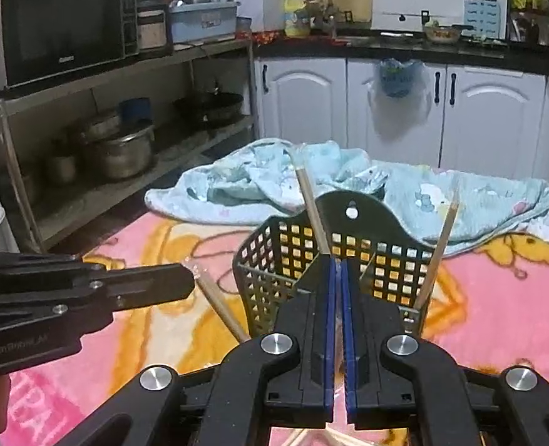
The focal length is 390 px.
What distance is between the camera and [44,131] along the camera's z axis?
1159 mm

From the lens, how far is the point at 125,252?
57.0 centimetres

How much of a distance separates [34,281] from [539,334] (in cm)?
45.5

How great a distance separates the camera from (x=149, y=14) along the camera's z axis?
1051mm

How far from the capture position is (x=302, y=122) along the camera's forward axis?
165.8 centimetres

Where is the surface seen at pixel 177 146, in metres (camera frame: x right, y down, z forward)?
(-0.371, -0.277, 1.400)

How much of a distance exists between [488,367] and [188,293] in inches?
12.00

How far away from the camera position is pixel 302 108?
1623 mm

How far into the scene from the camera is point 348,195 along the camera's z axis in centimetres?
34.0

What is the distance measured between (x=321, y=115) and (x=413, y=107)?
1.310 feet

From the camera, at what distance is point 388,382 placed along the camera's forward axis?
0.072m

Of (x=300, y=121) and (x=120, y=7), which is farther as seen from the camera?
(x=300, y=121)

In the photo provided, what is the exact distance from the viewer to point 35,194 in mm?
1052

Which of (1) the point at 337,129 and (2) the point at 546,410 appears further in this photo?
(1) the point at 337,129

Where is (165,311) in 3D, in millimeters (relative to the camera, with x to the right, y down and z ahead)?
(-136, 110, 455)

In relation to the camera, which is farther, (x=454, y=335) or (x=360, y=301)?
(x=454, y=335)

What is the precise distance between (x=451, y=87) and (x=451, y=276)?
3.688ft

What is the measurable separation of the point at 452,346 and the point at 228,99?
4.879ft

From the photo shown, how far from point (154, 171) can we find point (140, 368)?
938mm

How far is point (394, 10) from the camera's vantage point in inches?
67.07

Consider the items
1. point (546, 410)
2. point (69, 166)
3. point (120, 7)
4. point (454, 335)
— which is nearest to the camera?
point (546, 410)

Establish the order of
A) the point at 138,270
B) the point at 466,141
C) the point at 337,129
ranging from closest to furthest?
the point at 138,270 → the point at 466,141 → the point at 337,129

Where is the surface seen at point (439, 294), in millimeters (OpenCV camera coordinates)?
(195, 91, 430)
